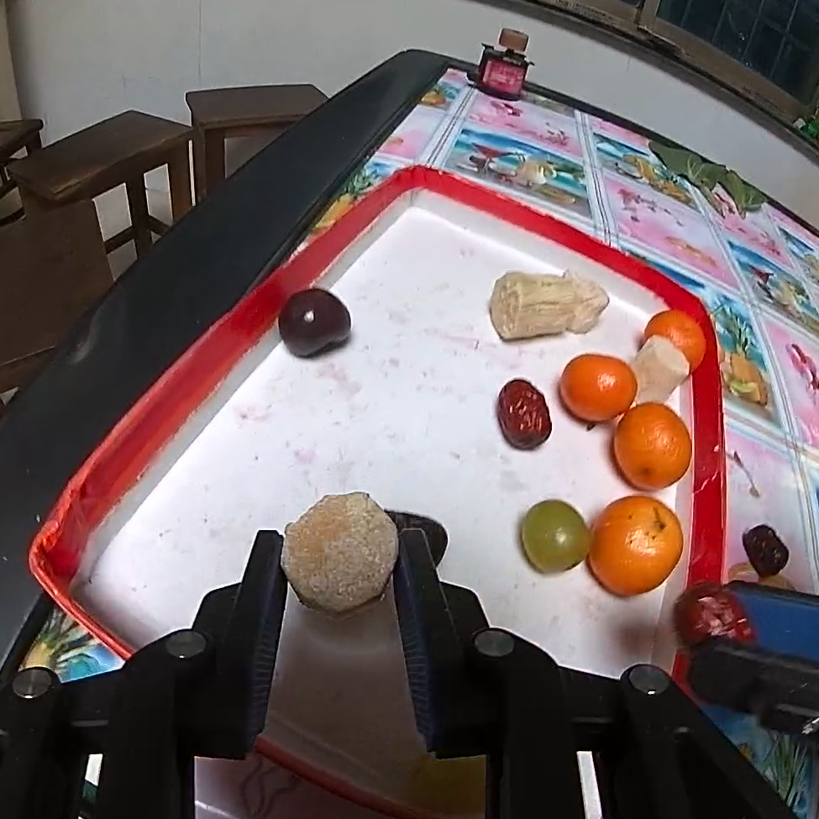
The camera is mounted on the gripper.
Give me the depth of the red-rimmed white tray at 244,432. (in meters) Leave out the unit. 0.193
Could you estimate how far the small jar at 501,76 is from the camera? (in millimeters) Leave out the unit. 500
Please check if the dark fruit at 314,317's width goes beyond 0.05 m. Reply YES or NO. NO
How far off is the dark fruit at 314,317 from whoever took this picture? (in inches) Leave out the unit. 8.2
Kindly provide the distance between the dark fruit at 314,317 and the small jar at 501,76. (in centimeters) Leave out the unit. 50.8
